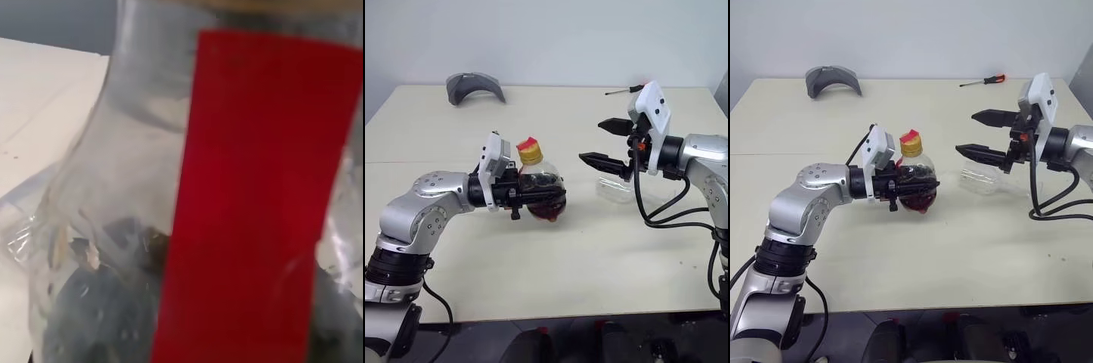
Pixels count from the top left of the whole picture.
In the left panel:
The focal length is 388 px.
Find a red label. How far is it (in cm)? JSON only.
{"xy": [255, 219], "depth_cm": 5.6}
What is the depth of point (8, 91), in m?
0.488
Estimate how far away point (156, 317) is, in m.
0.062
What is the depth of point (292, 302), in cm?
5.8
